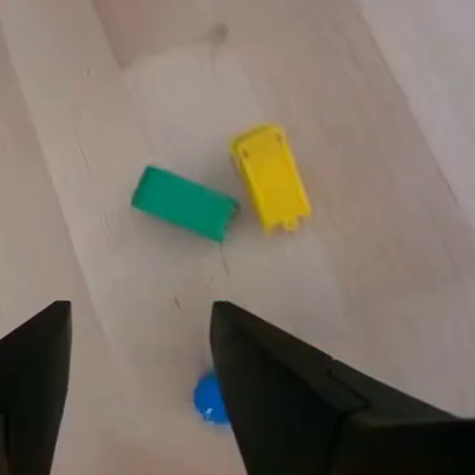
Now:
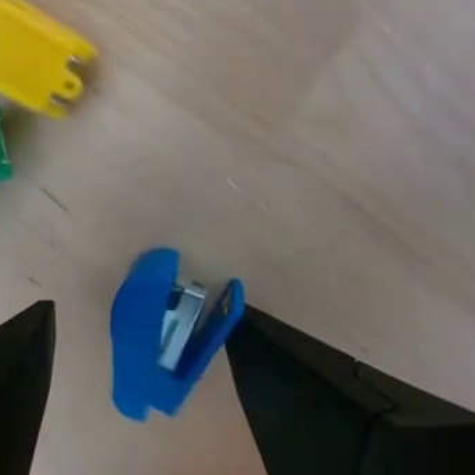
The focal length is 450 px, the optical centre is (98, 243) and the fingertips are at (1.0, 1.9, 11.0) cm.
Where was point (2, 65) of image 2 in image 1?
[270, 194]
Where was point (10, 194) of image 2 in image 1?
[202, 248]
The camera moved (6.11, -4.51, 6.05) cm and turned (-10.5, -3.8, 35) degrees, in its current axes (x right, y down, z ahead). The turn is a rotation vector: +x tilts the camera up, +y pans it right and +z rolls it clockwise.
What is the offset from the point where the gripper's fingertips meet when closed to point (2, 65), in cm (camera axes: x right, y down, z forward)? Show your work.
Match in image 1: (270, 194)
Lens distortion: small
Without the rotation = (270, 194) rotated by (10.5, 3.8, -35) degrees = (224, 2)
Parallax in x = 224 - 2 = 222 px
Pixels from centre = 224 - 98 = 126 px
Depth = (focal length × move right - pixels from centre × move ahead) / parallax = (450 × 6.11 - 126 × 6.05) / 222 = (2749.5 - 762.3) / 222 = 1987.2 / 222 = 9.0 cm
Right of the camera = (x - centre x) × depth / focal length = (2 - 98) × 9.0 / 450 = -1.9 cm
Down from the camera = (y - centre y) × depth / focal length = (65 - 243) × 9.0 / 450 = -3.6 cm
From the fingertips = (right, down, depth) - fingertips = (-1.9, -3.6, 9.0) - (1.0, 1.9, 11.0) = (-2.9, -5.5, -2.0) cm
Between the fingers? no
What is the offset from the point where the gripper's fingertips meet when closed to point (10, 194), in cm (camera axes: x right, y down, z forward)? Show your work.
Match in image 1: (202, 248)
Lens distortion: small
Without the rotation = (202, 248) rotated by (10.5, 3.8, -35) degrees = (194, 96)
Parallax in x = 194 - 10 = 184 px
Pixels from centre = 194 - 98 = 96 px
Depth = (focal length × move right - pixels from centre × move ahead) / parallax = (450 × 6.11 - 96 × 6.05) / 184 = (2749.5 - 580.8) / 184 = 2168.7 / 184 = 11.8 cm
Right of the camera = (x - centre x) × depth / focal length = (10 - 98) × 11.8 / 450 = -2.3 cm
Down from the camera = (y - centre y) × depth / focal length = (194 - 243) × 11.8 / 450 = -1.3 cm
From the fingertips = (right, down, depth) - fingertips = (-2.3, -1.3, 11.8) - (1.0, 1.9, 11.0) = (-3.3, -3.2, 0.8) cm
Between the fingers? no
